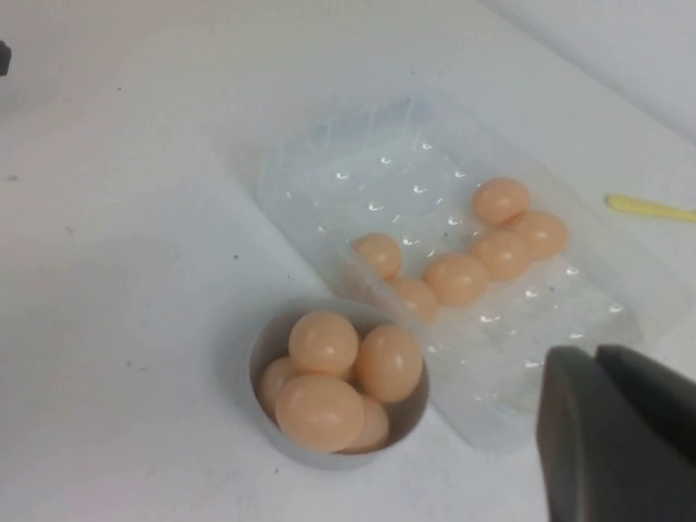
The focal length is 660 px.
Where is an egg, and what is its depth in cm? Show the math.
Location: (320, 410)
Edge pixels: (275, 413), (363, 413)
Span in pixels = 363 - 275 = 88 px
Actual span ~ 5.4 cm
Depth = focal length * actual span / span in pixels = 660 * 5.4 / 88 = 40.5 cm
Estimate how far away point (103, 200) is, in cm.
55.0
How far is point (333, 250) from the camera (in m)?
0.515
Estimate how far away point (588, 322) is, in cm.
54.1
